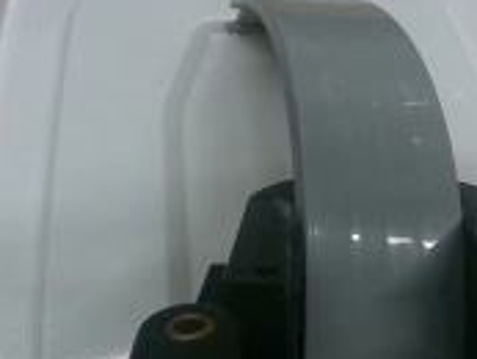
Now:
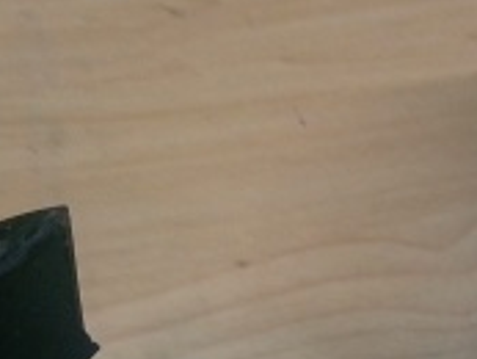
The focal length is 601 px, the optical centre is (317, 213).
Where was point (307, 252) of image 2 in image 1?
hidden
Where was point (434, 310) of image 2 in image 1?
out of view
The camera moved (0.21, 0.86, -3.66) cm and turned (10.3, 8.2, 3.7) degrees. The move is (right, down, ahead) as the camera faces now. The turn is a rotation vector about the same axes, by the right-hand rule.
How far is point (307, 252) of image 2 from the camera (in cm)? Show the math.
Match in image 1: hidden, so can't triangulate
Depth ≈ 19.4 cm
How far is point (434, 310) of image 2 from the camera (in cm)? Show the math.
Match in image 1: out of view, so can't triangulate
Depth ≈ 18.4 cm
